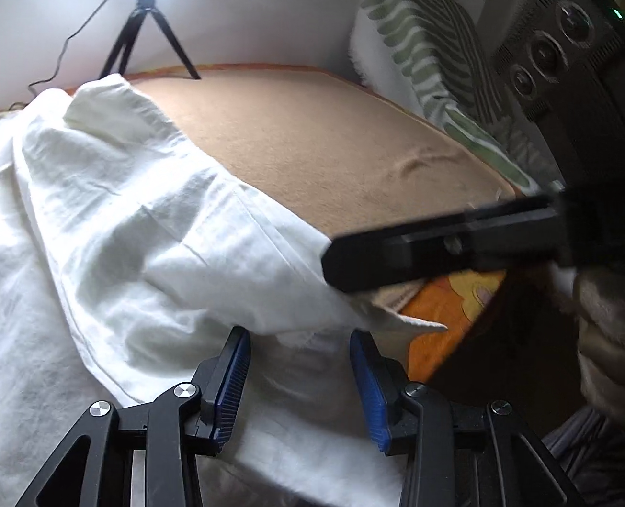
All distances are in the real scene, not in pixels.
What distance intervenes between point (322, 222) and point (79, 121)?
0.22 m

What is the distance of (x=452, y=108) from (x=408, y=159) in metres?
0.31

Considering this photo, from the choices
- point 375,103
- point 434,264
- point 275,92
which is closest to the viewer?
point 434,264

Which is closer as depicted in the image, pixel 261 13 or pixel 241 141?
pixel 241 141

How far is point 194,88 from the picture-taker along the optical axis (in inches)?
15.02

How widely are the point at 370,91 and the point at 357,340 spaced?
0.63 meters

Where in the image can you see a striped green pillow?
(416, 41)

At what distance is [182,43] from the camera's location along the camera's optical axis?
0.44 metres

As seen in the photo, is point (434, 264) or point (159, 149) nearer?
point (434, 264)

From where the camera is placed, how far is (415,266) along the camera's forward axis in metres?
0.07

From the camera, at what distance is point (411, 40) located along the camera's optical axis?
528 millimetres

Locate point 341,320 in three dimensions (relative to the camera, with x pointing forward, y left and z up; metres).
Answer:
(0.105, -0.011, -0.024)

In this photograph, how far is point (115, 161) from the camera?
173 mm

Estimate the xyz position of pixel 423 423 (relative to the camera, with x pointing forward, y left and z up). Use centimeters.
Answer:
(6.4, -2.9, -4.4)

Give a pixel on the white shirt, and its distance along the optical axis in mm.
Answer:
(115, 237), 134 mm

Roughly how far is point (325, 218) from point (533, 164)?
82.9 cm

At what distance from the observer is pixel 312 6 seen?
0.52 meters

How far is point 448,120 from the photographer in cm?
53.4

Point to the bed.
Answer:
(330, 142)

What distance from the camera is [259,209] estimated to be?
11.8 cm
